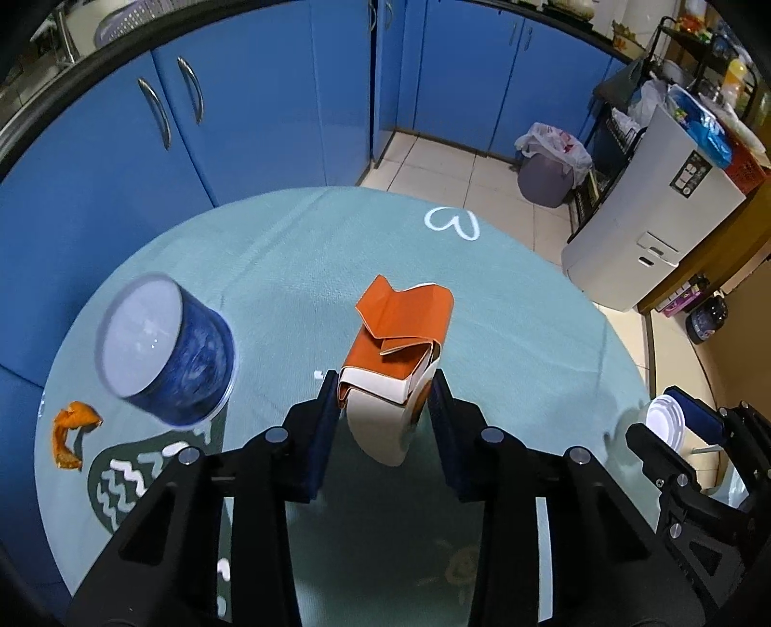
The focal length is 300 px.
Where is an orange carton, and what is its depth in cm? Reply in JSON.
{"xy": [392, 362], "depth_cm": 10.8}
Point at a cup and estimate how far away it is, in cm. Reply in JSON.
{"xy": [164, 351], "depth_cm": 10.6}
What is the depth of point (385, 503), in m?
0.126
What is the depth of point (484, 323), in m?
0.174
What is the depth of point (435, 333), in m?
0.103
